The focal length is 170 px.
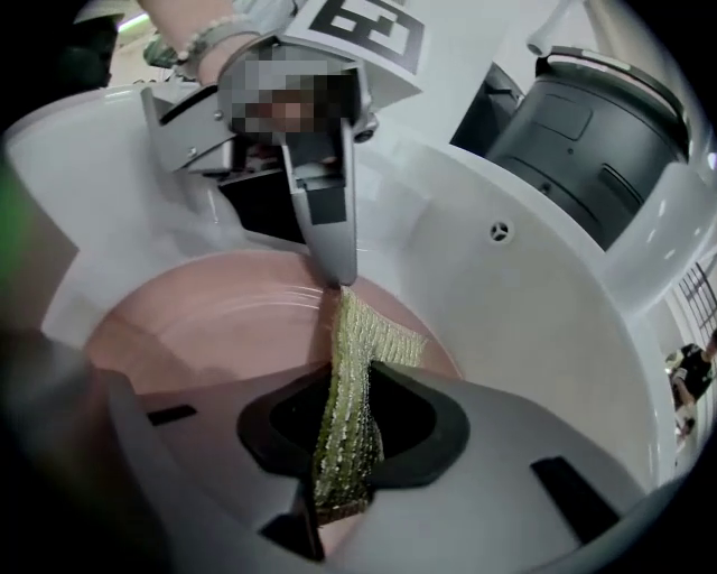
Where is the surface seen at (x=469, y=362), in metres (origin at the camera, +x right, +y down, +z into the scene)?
(0.089, 0.068, 0.112)

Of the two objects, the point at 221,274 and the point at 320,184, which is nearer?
the point at 320,184

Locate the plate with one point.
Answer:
(213, 325)

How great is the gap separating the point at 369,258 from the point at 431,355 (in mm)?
126

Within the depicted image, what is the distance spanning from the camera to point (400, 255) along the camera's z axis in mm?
209

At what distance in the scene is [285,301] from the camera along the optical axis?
12.5 centimetres

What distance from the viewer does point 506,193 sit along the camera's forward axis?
11.0 cm

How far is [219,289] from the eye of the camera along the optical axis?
9.7cm

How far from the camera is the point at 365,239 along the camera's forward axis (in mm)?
207

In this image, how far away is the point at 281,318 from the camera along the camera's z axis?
0.120m

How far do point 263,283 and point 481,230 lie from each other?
19.1cm

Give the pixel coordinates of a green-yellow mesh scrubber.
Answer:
(347,392)

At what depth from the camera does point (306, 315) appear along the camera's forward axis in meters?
0.129

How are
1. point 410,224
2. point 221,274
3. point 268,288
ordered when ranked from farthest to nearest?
1. point 410,224
2. point 268,288
3. point 221,274

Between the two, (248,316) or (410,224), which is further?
(410,224)

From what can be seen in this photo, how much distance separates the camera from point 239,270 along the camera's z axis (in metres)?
0.106

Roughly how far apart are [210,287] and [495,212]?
0.769ft

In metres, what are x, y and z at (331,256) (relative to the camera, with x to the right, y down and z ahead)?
(-0.017, -0.014, 0.102)

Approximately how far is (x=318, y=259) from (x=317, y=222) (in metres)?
0.025
